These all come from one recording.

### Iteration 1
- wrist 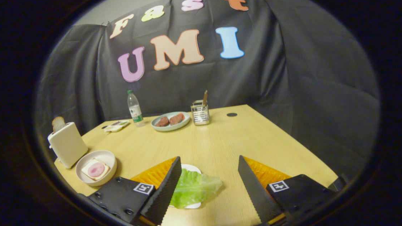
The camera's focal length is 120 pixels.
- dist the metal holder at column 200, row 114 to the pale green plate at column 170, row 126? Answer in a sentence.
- My estimate is 15.0 cm.
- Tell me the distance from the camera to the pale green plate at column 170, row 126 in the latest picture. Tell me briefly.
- About 51.8 cm from the camera.

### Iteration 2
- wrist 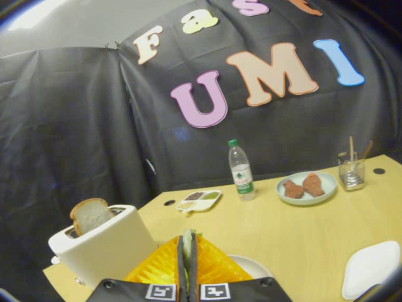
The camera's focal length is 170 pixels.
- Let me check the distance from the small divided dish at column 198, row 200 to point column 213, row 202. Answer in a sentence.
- I'd say 7.5 cm.
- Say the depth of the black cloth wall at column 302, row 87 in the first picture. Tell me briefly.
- Estimated at 56.2 cm.
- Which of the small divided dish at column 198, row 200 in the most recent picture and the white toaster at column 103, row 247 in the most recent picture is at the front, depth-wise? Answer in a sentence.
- Pretty sure it's the white toaster.
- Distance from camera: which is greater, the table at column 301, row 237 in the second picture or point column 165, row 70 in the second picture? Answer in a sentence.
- Point column 165, row 70 in the second picture, it's more distant.
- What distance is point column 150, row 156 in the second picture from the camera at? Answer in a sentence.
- Its depth is about 105.4 cm.
